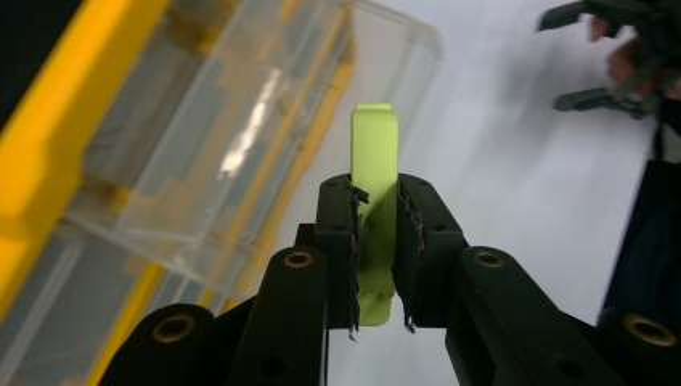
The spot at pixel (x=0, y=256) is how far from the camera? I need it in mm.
107 millimeters
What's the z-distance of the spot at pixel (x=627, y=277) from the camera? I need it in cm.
44.4 centimeters
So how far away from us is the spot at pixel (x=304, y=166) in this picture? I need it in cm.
40.4 centimeters
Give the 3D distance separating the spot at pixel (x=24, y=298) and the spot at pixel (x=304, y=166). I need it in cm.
30.3 centimeters
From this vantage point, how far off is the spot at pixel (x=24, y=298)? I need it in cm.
11.6 centimeters
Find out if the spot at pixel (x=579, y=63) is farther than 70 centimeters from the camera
nope
